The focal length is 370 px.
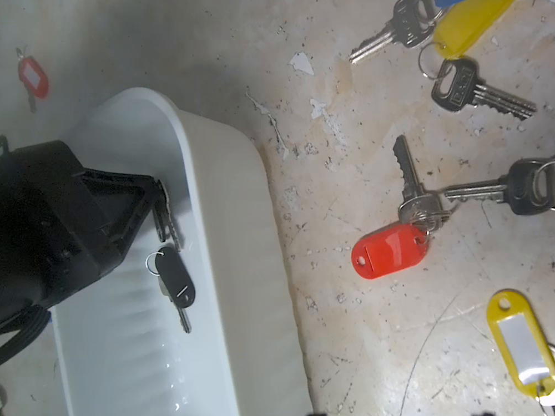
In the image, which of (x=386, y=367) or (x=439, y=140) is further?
(x=386, y=367)

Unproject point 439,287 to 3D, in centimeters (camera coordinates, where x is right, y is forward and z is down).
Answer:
(8.5, 18.0, 3.9)

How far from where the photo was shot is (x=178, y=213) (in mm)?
315

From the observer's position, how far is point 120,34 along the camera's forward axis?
36.3 cm

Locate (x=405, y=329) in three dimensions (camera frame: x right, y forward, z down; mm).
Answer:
(71, 194, 63)

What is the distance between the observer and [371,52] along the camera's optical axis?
0.205 metres

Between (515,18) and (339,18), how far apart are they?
0.099 meters

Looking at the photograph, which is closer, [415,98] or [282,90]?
[415,98]

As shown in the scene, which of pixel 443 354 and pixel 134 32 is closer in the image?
pixel 443 354

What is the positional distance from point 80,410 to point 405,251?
23.4 centimetres

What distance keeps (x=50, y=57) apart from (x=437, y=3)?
391 millimetres

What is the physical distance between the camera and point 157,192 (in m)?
0.289

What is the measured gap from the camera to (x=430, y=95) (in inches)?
7.19

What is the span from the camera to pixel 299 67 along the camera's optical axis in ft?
0.784

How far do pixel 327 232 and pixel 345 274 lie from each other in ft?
0.087

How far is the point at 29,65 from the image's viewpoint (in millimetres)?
468

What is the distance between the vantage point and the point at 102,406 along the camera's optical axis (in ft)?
0.950
